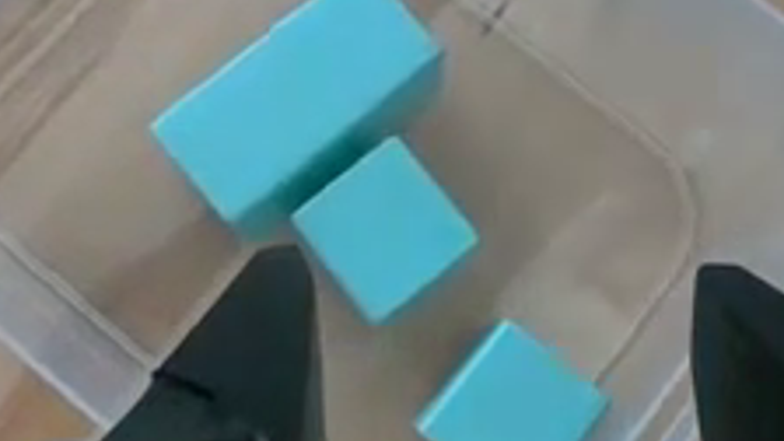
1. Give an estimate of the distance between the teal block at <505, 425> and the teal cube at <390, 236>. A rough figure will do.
It's about 5 cm.
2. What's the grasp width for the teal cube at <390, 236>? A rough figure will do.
Something like 3 cm.
